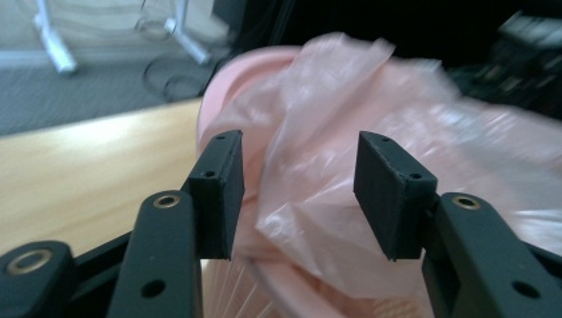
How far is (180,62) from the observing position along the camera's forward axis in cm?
176.0

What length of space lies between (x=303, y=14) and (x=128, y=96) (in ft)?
3.233

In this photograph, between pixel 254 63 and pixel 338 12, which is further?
pixel 338 12

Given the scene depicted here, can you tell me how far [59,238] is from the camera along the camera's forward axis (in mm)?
320

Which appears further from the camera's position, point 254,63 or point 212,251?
point 254,63

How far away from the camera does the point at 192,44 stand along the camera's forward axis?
6.052 feet

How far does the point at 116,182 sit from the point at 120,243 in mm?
368

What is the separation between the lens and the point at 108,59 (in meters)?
1.547

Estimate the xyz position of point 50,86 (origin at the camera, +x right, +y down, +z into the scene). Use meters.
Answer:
(-1.024, -0.323, 1.277)

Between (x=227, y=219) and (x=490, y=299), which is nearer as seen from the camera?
(x=490, y=299)

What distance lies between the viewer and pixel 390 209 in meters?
0.083

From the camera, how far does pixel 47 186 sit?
0.355 m

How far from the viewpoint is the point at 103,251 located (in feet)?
0.223

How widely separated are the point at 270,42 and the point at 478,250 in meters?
1.774

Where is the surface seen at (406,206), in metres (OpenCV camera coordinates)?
(0.034, 0.013, 0.078)

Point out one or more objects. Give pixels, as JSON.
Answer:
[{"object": "pink plastic bag", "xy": [326, 144]}]

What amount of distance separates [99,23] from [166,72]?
0.565 metres

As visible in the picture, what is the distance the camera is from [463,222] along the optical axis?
0.065 meters
